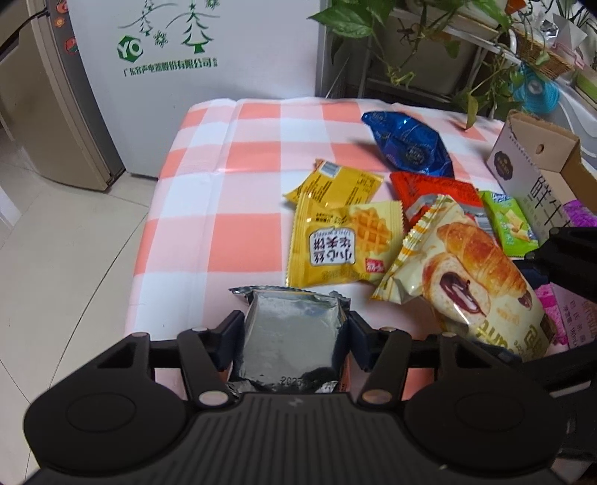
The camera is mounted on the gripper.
The camera sees point (197, 220) at a depth of 0.226 m.
Measured in 3D, the distance from point (238, 32) to point (248, 357) is 0.405 m.
In the real scene, point (364, 108) and point (123, 42) are separated by 0.445 m, point to point.
Point (364, 108) lies at roughly 0.355 m from the camera.
Measured in 3D, the distance from point (224, 218) to point (361, 448) is 0.209 m.
